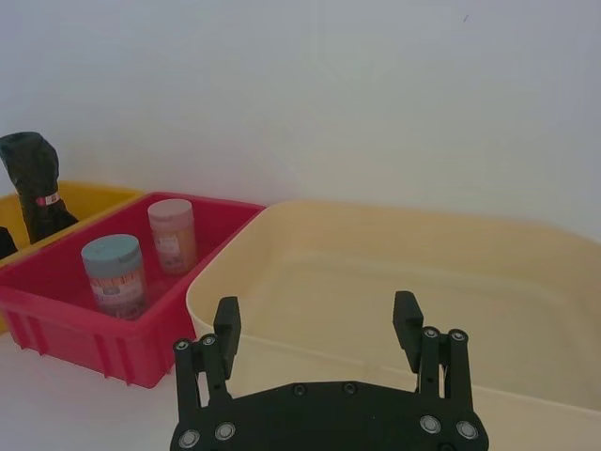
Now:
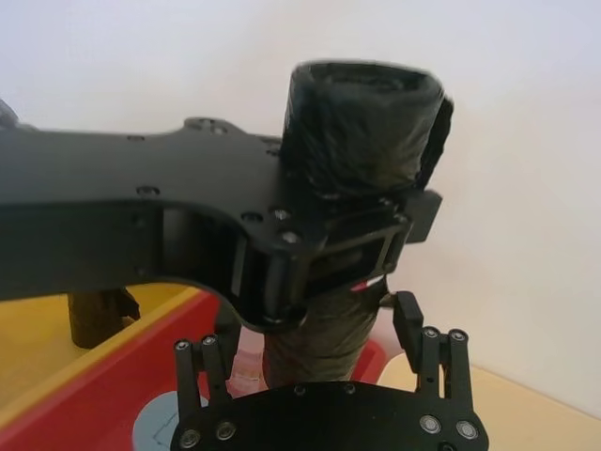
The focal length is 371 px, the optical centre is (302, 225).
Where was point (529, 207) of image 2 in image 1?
[316, 69]
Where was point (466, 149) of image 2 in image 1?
[270, 42]
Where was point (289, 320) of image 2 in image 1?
moved
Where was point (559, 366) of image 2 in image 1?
[376, 178]
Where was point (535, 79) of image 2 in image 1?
out of view
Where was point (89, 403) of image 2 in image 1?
[54, 266]
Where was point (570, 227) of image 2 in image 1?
[342, 75]
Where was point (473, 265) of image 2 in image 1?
[303, 123]
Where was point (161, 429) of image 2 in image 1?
[101, 248]
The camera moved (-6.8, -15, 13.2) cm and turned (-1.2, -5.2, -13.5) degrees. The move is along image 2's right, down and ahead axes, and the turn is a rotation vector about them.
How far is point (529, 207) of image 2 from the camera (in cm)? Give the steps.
Match in image 1: (316, 69)
Lens distortion: small
With the camera's turn undone = (316, 69) rotated by (1.2, 5.2, 13.5) degrees = (388, 70)
Shift in x = 388 − 529 = -141 px
Pixels from centre = 388 − 302 = 86 px
Depth = (focal length × move right − pixels from centre × move ahead) / shift = (371 × (-6.8) − 86 × 13.2) / (-141) = (-2522.8 − 1135.2) / (-141) = -3658 / (-141) = 25.9 cm
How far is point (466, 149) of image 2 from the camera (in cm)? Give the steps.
Match in image 1: (270, 42)
Lens distortion: small
With the camera's turn undone = (270, 42) rotated by (1.2, 5.2, 13.5) degrees = (348, 34)
Shift in x = 348 − 466 = -118 px
Pixels from centre = 348 − 302 = 46 px
Depth = (focal length × move right − pixels from centre × move ahead) / shift = (371 × (-6.8) − 46 × 13.2) / (-118) = (-2522.8 − 607.2) / (-118) = -3130 / (-118) = 26.5 cm
